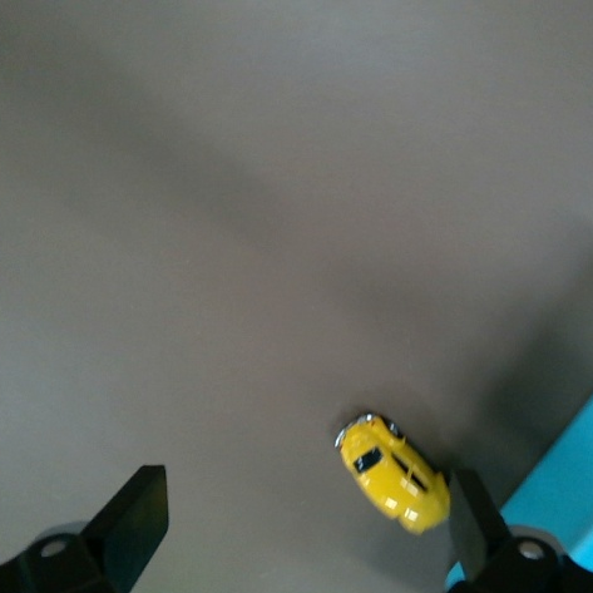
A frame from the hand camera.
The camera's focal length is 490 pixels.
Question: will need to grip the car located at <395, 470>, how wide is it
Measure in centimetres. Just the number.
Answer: 5.0

